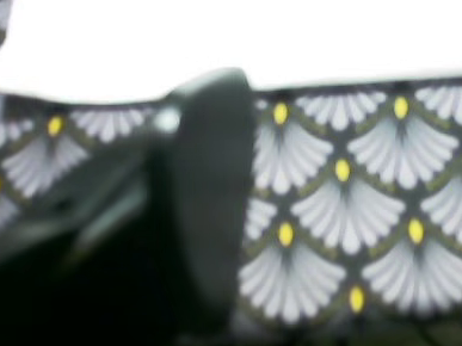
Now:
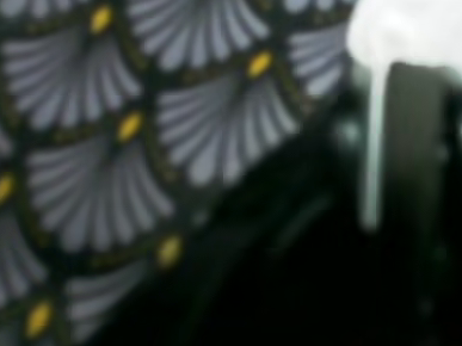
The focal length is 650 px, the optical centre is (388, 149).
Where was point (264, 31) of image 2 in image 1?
out of view
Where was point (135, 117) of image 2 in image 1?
out of view
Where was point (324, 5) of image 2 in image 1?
out of view
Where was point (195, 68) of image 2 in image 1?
out of view
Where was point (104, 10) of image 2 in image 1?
out of view
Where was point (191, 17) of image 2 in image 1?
out of view
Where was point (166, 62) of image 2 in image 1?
out of view
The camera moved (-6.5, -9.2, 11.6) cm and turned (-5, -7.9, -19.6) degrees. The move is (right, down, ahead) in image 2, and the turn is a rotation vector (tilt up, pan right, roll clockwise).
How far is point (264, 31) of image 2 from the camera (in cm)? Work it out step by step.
In image 1: out of view, so can't triangulate
Depth by eye: about 13.1 cm
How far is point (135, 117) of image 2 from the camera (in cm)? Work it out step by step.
In image 1: out of view, so can't triangulate
Depth by eye: about 13.1 cm
